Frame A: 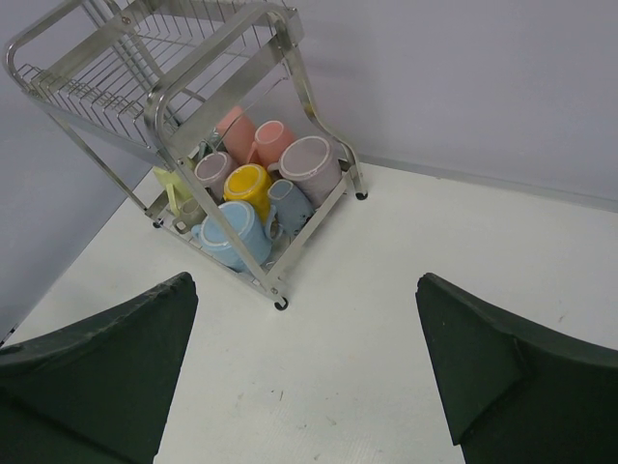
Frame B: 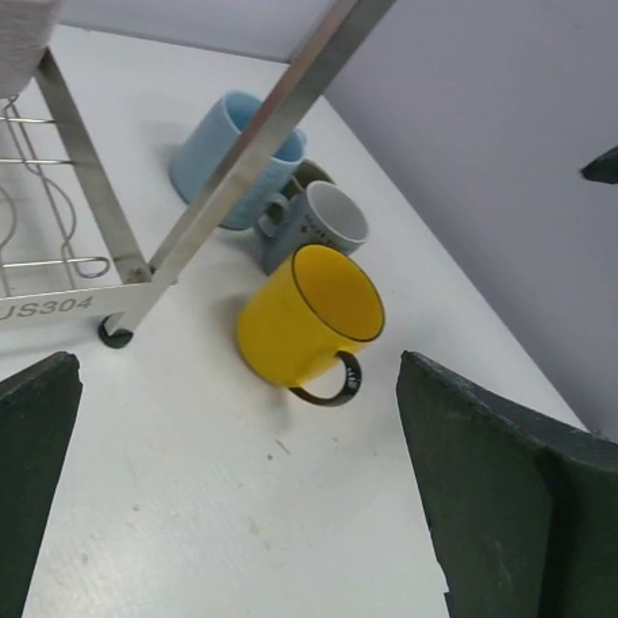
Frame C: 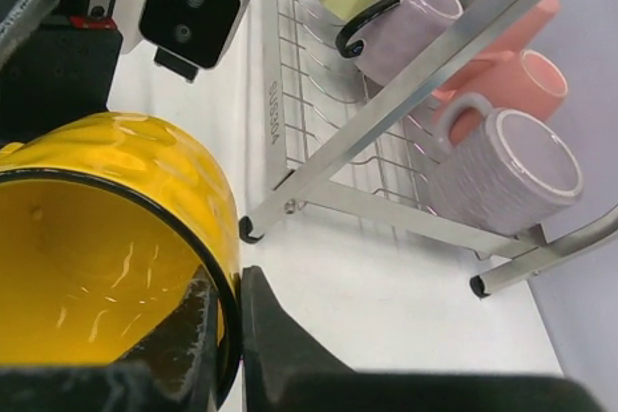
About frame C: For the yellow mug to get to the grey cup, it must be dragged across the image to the right.
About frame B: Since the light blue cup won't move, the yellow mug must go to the left in the image to meet it.
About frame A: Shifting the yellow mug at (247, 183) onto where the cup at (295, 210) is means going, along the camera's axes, 8.3 centimetres right, 4.7 centimetres down and 3.0 centimetres back.
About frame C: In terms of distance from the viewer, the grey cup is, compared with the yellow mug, farther.
